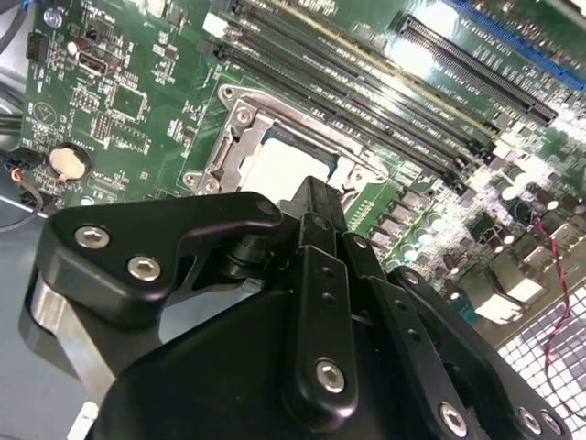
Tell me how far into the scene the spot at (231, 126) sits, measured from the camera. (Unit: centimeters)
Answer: 19.2 centimeters
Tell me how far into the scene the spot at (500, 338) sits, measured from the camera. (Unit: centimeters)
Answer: 22.5 centimeters
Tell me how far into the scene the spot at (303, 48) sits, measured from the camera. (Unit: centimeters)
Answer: 17.2 centimeters
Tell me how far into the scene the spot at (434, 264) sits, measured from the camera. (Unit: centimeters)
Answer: 23.9 centimeters
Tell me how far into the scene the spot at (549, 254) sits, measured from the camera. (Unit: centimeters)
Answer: 21.1 centimeters
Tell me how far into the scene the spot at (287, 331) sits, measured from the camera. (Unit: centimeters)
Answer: 7.7 centimeters
